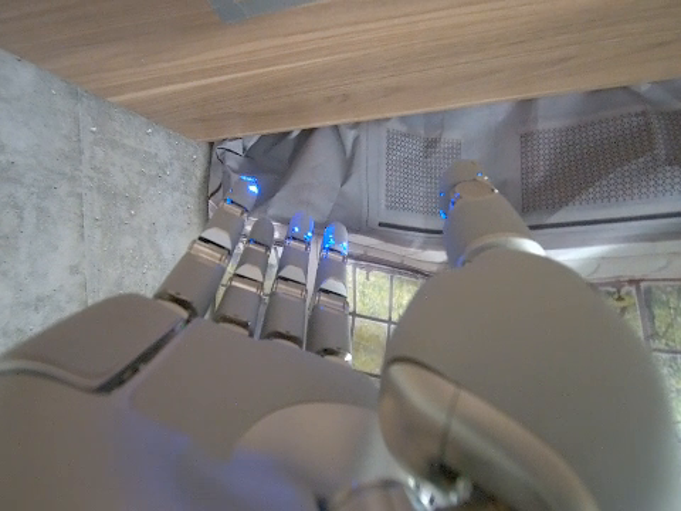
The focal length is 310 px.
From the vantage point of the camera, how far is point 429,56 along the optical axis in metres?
0.33

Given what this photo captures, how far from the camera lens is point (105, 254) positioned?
371 mm

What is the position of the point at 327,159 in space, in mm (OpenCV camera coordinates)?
(-24, -142, 513)

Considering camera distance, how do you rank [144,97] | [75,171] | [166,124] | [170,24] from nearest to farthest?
[170,24] → [75,171] → [144,97] → [166,124]

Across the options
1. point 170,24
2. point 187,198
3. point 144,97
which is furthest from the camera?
point 187,198

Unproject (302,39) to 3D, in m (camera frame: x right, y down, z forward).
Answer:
(-0.036, -0.182, 0.291)

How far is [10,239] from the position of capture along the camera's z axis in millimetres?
277

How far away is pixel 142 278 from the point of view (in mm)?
422

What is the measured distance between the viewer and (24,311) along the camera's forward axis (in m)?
0.29

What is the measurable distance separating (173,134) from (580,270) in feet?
1.95

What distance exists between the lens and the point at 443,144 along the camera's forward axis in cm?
47.9

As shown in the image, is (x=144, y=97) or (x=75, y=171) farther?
(x=144, y=97)

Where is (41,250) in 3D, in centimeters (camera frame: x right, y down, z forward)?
(-31.2, -0.5, 30.2)

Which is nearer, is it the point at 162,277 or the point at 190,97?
the point at 190,97

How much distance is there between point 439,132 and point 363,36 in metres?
0.22

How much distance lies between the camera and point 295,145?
539 millimetres

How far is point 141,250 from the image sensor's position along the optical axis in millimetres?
421

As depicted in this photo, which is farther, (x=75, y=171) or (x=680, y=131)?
(x=680, y=131)

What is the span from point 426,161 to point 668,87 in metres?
0.27

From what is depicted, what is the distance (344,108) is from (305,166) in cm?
10.6

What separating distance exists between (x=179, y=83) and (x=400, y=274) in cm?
35.2

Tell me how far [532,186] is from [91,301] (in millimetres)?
568

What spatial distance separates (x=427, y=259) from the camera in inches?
18.60
